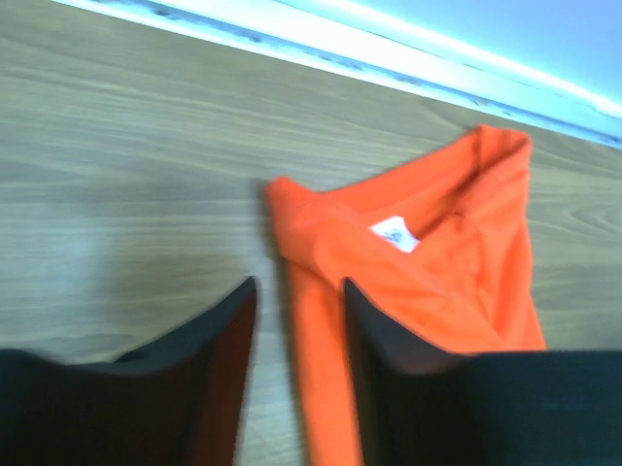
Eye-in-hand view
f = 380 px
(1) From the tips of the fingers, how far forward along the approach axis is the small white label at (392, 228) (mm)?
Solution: I'd say 71 mm.
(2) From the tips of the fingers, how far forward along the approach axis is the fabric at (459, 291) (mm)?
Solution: I'd say 46 mm.
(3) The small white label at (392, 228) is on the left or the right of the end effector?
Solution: Right, no doubt.
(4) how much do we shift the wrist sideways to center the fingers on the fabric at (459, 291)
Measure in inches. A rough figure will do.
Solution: For the fabric at (459, 291): 4 in to the right.
